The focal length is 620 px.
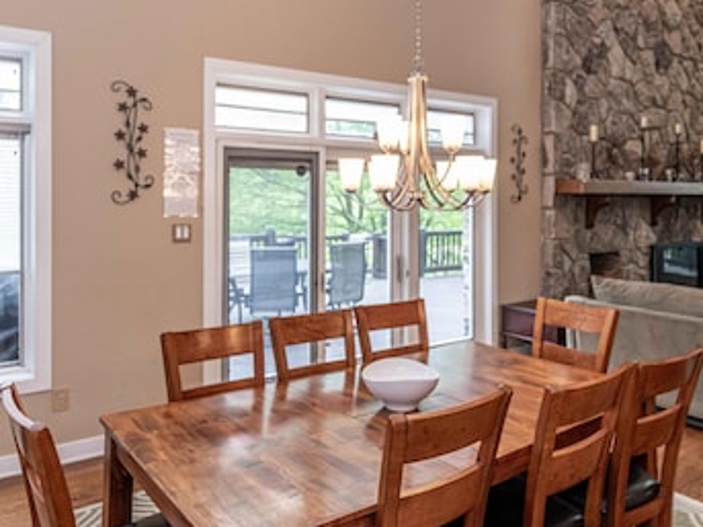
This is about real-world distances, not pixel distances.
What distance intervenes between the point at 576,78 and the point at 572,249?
1.68m

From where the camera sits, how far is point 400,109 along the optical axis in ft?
16.8

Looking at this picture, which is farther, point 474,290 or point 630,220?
point 630,220

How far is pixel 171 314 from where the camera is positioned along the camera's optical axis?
3.89 metres

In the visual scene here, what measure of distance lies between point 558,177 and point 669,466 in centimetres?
410

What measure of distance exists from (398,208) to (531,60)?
3.61 meters

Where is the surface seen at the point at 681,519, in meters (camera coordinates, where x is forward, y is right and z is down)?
(3.05, 1.58, 1.23)

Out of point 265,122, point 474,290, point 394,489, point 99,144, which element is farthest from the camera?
point 474,290

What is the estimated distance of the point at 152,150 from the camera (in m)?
3.74

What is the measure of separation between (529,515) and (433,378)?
1.80 ft

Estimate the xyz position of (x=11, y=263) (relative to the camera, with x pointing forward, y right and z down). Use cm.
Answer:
(347, -195, 0)

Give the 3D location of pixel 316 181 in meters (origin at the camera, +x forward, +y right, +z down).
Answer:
(4.57, -0.26, -0.61)

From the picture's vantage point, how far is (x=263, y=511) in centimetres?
153

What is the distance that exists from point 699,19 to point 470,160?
6.85 metres

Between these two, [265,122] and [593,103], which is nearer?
[265,122]

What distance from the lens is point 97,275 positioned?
360cm

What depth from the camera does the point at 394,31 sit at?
488cm

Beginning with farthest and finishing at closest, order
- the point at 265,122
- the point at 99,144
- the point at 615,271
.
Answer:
the point at 615,271
the point at 265,122
the point at 99,144

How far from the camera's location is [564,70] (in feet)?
19.9

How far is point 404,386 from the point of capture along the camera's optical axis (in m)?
2.20

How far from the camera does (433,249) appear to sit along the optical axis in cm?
539

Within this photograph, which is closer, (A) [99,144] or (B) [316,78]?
(A) [99,144]

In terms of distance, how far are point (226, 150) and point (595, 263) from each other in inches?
171
